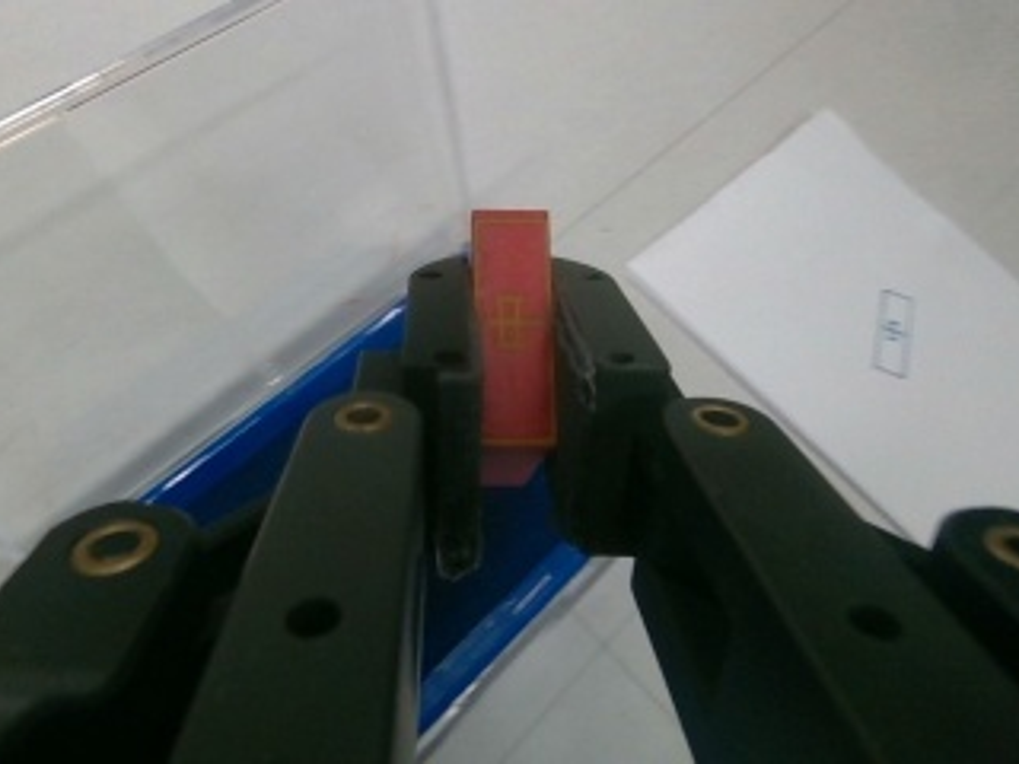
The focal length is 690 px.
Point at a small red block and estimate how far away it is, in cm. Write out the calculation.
Pixel: (514, 342)
Edges: (510, 210), (517, 484)
Size in pixels = √((517 − 510)² + (484 − 210)²) = 274 px
Real size ≈ 4.4 cm
Distance = focal length × real size / size in pixels = 690 × 4.4 / 274 = 11.1 cm
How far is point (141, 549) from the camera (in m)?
0.06
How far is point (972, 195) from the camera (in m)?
0.24
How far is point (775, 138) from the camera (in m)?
0.24
